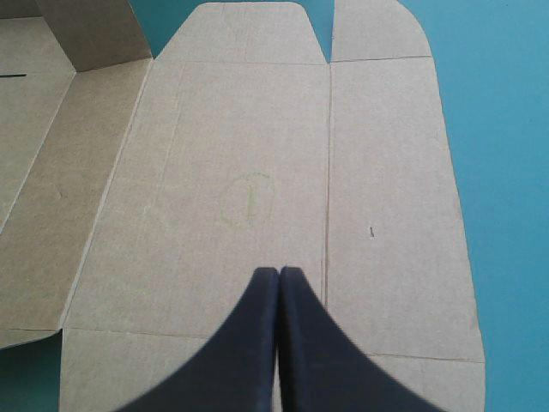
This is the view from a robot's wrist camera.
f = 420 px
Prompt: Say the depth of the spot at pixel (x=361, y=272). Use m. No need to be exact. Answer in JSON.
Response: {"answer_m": 0.31}

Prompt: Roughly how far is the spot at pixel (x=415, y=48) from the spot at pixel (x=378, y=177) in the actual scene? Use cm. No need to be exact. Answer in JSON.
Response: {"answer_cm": 16}

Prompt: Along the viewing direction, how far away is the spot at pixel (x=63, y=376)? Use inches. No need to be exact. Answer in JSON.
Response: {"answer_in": 11}

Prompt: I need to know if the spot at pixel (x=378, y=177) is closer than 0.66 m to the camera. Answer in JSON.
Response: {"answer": true}

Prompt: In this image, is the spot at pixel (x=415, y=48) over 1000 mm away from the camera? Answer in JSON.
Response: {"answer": false}

